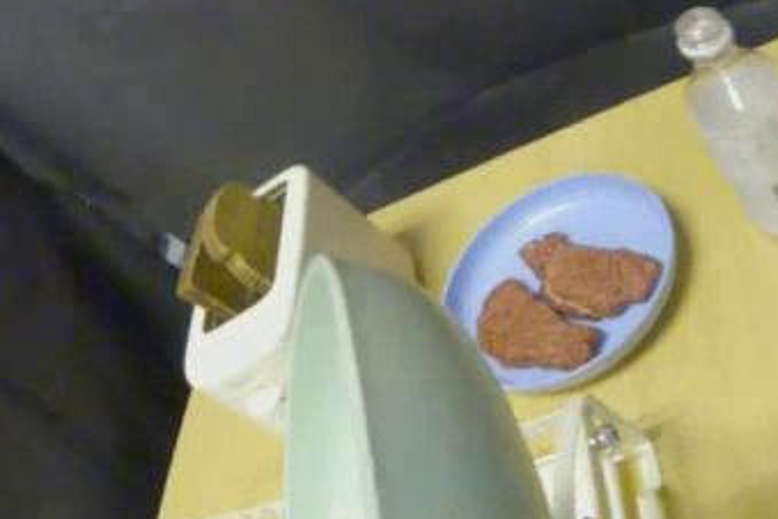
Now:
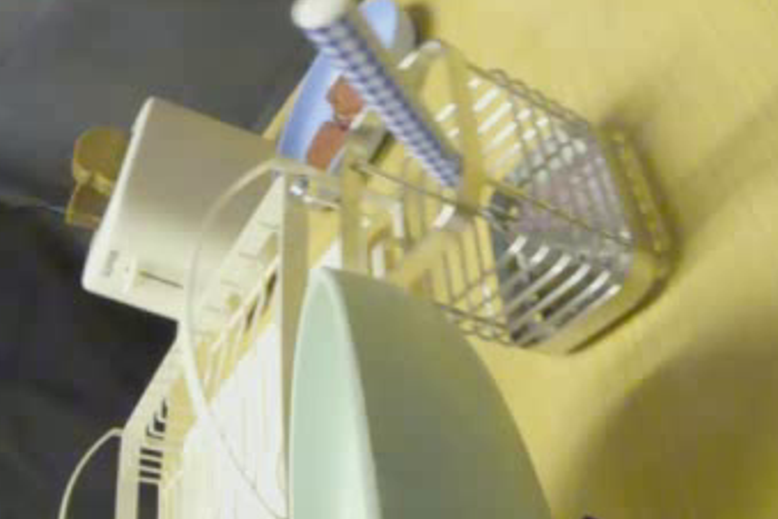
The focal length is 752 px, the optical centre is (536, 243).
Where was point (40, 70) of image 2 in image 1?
[130, 49]
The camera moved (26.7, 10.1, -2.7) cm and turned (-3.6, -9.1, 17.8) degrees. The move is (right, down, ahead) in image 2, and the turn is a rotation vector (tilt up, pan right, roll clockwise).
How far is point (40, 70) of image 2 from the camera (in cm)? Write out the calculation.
Match in image 1: (130, 49)
Lens distortion: too large to triangulate
Depth by eye: about 84.1 cm
